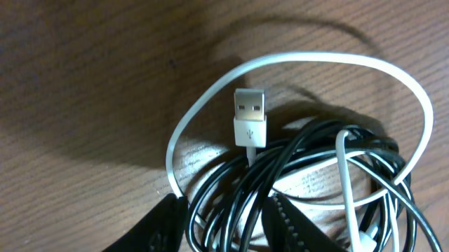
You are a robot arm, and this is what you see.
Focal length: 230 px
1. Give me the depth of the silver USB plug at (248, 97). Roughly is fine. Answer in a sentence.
The distance between the lens and the silver USB plug at (248, 97) is 0.09 meters.
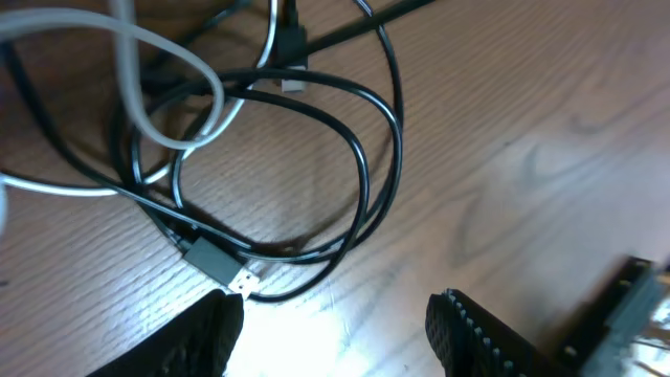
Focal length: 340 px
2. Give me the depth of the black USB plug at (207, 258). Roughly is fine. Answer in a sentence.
The distance between the lens and the black USB plug at (207, 258) is 0.17 meters.
